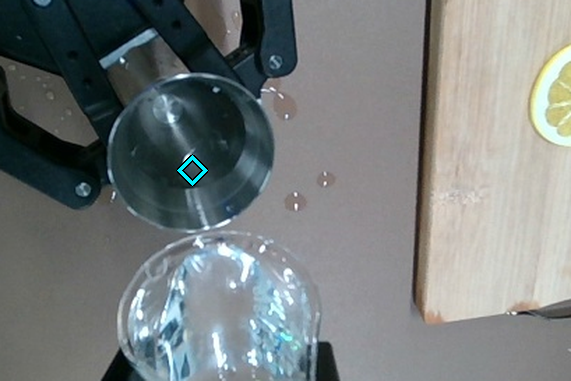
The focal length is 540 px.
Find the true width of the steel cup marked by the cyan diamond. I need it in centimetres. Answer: ~4.6 cm
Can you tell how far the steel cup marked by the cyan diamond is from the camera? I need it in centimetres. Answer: ~15.4 cm
